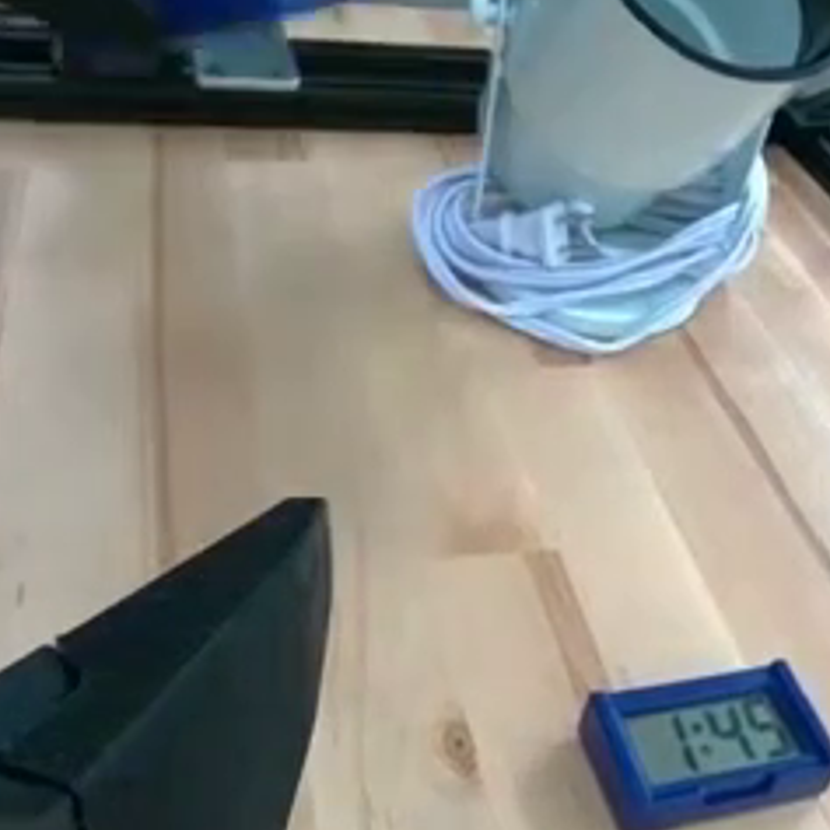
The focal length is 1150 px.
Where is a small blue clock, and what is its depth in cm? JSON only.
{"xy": [705, 751], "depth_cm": 30.3}
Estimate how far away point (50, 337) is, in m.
0.412
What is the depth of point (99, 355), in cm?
40.9
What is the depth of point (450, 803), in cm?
29.0
